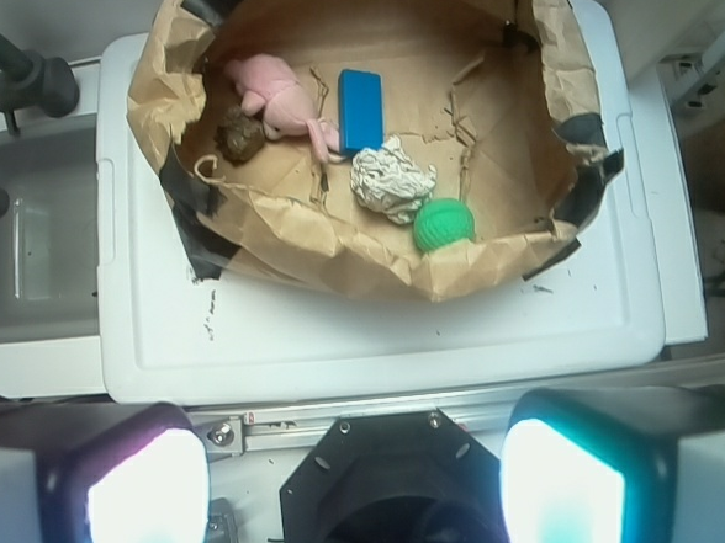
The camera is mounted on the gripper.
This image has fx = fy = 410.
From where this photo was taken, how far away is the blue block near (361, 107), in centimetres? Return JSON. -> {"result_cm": 29.7}
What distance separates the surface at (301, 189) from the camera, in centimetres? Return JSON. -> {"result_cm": 30.0}
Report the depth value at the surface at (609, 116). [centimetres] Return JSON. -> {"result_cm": 33.3}
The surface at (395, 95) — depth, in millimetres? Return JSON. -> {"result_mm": 317}
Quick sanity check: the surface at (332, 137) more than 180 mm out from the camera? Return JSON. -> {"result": true}
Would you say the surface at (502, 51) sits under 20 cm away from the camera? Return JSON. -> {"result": false}
